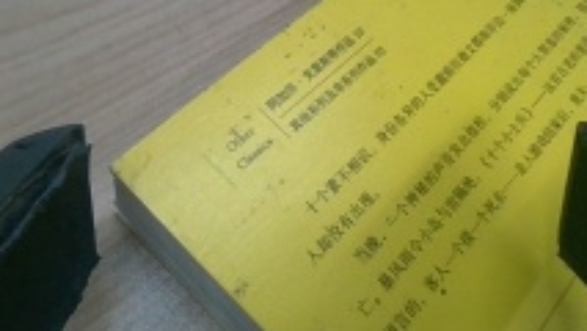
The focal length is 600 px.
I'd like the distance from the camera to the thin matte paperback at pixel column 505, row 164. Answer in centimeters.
11.6 centimeters

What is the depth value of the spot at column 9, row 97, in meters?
0.124 meters

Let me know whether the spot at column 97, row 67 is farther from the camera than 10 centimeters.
yes

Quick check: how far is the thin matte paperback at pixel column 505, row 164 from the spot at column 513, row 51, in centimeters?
2.7 centimeters

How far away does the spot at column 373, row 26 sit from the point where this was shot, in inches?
4.9 inches

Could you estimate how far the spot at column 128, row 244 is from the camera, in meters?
0.117 meters

